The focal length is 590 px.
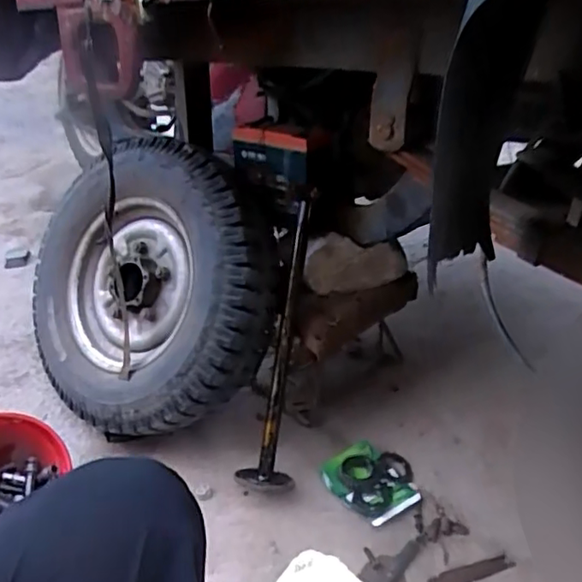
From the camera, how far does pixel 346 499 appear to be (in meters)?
1.002

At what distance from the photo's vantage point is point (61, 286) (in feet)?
4.050

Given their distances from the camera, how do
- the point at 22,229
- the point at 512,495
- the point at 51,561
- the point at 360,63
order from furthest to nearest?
the point at 22,229, the point at 512,495, the point at 360,63, the point at 51,561

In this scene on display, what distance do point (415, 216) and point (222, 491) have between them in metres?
0.578

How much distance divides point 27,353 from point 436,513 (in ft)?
3.222

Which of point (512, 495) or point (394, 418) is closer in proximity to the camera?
point (512, 495)

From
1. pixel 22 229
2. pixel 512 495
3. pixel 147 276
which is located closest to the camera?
pixel 512 495

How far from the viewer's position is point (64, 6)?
96.9 cm

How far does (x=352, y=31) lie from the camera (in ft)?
2.596

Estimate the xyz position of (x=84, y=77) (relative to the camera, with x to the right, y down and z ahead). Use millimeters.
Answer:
(-381, -394, 1091)

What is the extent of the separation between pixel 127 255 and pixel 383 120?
0.596m

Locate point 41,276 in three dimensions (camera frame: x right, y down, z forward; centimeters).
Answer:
(-53.3, -3.2, 126.4)

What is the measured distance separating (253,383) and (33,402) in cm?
47.3

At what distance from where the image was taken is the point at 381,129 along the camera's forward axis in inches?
31.45

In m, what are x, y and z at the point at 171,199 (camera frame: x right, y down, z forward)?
(-0.215, -0.164, 1.066)

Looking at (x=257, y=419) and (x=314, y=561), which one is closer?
(x=314, y=561)

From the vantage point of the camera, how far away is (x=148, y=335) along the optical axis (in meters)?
1.113

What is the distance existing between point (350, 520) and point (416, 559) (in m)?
0.118

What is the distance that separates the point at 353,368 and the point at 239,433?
0.293 m

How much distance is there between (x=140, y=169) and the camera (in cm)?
111.0

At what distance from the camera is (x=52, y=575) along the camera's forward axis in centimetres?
37.1

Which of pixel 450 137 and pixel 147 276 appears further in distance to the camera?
pixel 147 276

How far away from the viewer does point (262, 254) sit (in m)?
0.984
